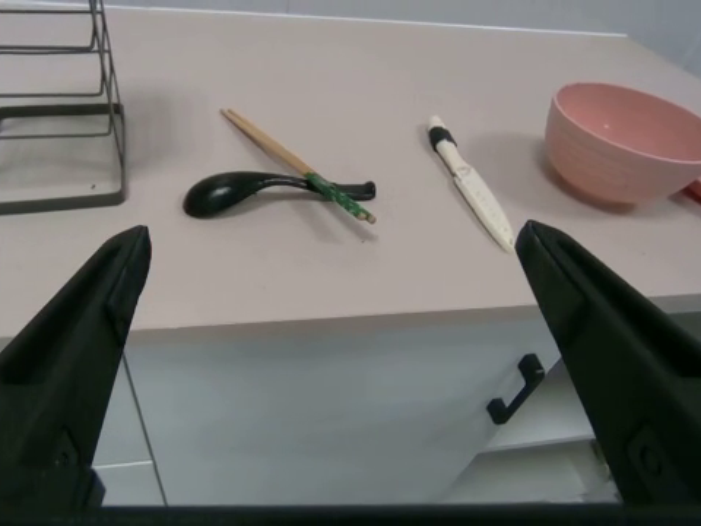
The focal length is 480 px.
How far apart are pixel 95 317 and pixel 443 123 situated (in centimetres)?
49.5

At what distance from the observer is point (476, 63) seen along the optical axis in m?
0.711

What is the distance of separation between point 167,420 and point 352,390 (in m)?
0.159

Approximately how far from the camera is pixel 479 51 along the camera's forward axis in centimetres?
74.6

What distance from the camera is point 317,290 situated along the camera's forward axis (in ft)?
1.099

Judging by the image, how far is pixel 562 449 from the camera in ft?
3.251

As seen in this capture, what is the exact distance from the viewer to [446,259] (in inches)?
15.05

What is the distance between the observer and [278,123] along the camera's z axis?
1.643ft

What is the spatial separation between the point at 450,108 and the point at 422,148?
4.50 inches

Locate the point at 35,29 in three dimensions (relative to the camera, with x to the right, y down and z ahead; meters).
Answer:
(-0.405, -0.301, 0.579)

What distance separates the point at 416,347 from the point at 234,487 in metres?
0.297

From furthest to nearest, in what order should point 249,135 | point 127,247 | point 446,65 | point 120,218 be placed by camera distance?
point 446,65 > point 249,135 > point 120,218 > point 127,247

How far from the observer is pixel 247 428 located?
1.403 ft

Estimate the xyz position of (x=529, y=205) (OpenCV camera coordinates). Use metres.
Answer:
(0.163, -0.053, 0.460)

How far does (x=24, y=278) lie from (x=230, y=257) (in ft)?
0.453

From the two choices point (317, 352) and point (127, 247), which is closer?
point (127, 247)

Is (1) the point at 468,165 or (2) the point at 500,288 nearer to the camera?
(2) the point at 500,288

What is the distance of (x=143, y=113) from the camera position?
475mm

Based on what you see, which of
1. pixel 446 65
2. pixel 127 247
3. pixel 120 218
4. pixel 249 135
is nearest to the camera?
pixel 127 247

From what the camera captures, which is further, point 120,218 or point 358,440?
point 358,440

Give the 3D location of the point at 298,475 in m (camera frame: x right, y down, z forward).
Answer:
(-0.060, 0.243, 0.539)

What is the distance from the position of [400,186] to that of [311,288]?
0.529 ft

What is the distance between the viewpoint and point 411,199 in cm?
43.5
